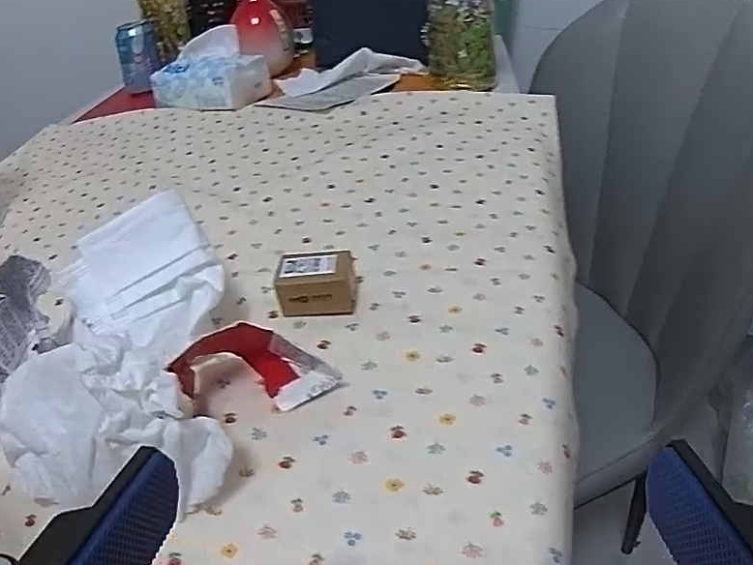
The depth of the torn red wrapper at pixel <293, 375> is 12.6 inches.
To fit around the small cardboard box at pixel <315, 283>, the fingers should spread 2.0 inches.
